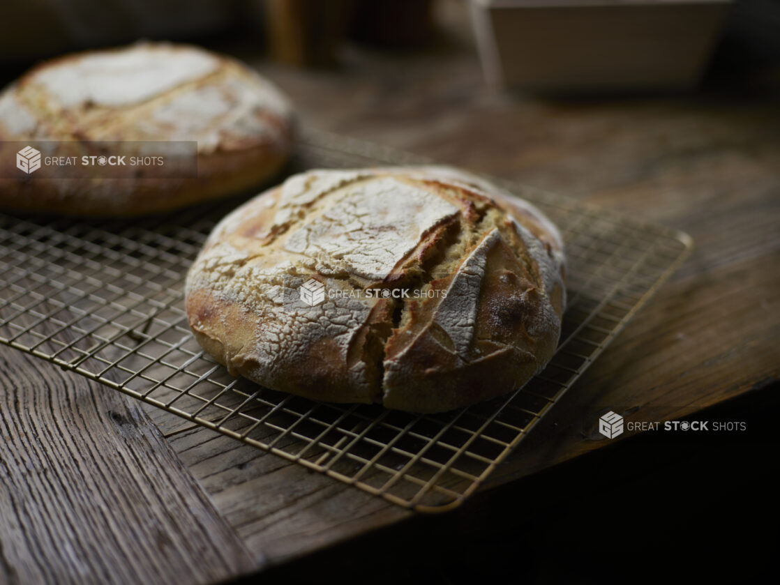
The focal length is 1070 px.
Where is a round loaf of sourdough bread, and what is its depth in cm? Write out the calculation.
Position in the image: (358, 276)
Endpoints: (186, 289), (564, 289)
Size in pixels = 564 - 186 = 378 px
Physical size ≈ 20.0 cm
Distance from the camera = focal length · physical size / size in pixels = 1070 · 20.0 / 378 = 56.6 cm
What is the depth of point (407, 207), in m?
0.604
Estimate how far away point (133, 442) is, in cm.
54.1
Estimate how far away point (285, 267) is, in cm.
57.3
